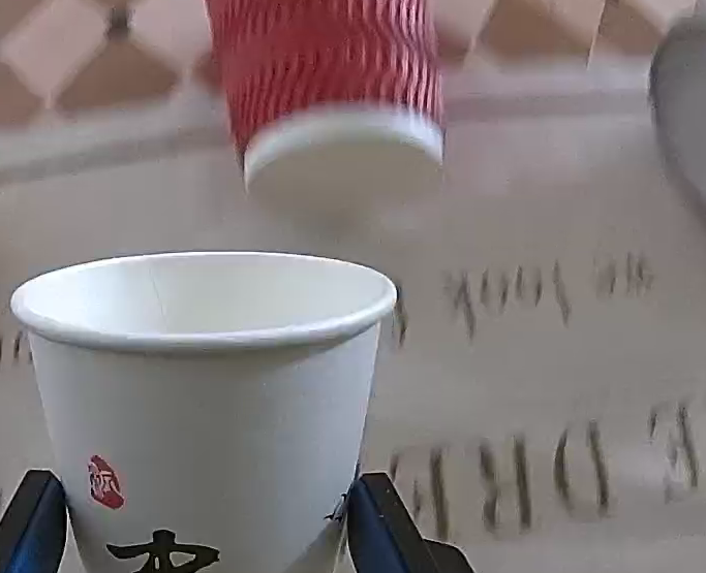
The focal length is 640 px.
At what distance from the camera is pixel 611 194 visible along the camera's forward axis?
235 mm

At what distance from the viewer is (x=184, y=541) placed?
0.088 metres

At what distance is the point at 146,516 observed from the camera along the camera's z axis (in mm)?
87

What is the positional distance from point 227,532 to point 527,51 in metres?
0.245

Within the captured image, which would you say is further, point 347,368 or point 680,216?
point 680,216

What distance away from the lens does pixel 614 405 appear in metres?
0.202

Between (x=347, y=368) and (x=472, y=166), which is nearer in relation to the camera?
(x=347, y=368)

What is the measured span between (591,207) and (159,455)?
0.651 ft

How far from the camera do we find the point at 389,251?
0.220 meters

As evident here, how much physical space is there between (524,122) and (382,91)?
0.097 meters

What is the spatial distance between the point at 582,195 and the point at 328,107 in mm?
116

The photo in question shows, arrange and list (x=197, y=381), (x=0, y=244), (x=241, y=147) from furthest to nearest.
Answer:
(x=0, y=244)
(x=241, y=147)
(x=197, y=381)

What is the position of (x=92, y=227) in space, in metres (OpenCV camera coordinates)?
(-0.095, -0.023, 0.221)

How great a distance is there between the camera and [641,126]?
25.1 centimetres

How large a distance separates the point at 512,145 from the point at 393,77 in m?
0.085

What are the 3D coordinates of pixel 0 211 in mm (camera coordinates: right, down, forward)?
(-137, -32, 223)

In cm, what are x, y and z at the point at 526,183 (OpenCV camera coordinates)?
(6.7, -3.9, 23.5)

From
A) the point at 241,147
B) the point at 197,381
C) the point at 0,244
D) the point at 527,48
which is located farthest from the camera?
the point at 527,48

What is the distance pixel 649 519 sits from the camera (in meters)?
0.186

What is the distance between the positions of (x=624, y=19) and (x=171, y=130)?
226 mm

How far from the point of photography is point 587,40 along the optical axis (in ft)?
0.886

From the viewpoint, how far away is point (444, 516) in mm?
185

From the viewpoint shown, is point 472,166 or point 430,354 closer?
point 430,354
